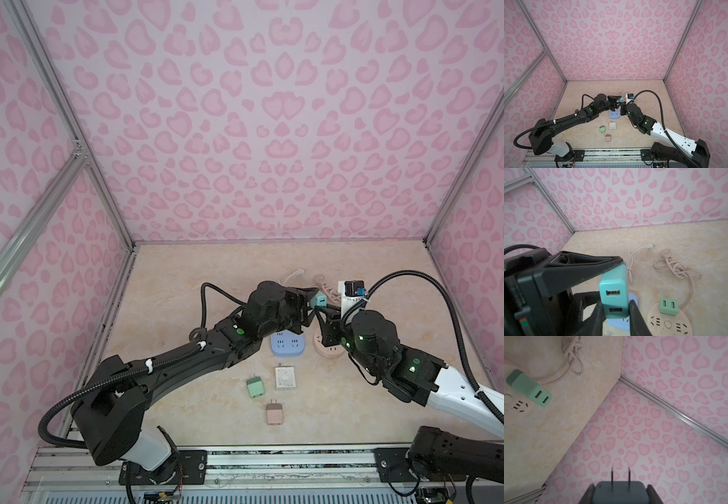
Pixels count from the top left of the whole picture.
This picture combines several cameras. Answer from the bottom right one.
Q1. Is the green plug seen at x=528, y=387's width under 4.2 centimetres?
A1. yes

Q2. What's the depth of the green plug seen at x=528, y=387 in this frame, in centimetres?
A2. 16.3 centimetres

